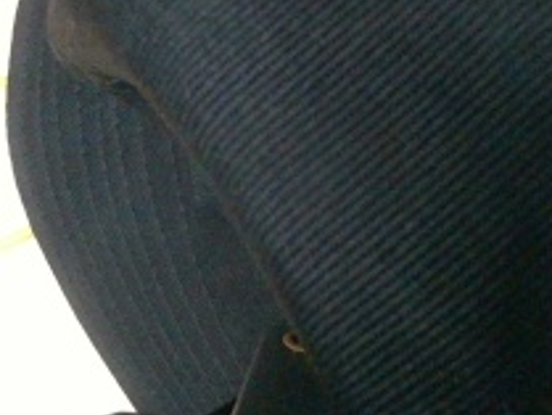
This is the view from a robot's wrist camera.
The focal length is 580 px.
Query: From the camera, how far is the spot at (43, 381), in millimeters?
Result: 261 mm
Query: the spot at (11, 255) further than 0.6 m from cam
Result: nope
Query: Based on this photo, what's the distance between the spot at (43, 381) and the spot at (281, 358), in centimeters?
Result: 21.6 cm
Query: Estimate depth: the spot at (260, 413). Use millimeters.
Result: 67 mm
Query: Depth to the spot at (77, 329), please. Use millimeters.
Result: 259 mm
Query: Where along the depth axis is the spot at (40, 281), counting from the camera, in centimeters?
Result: 26.3 cm
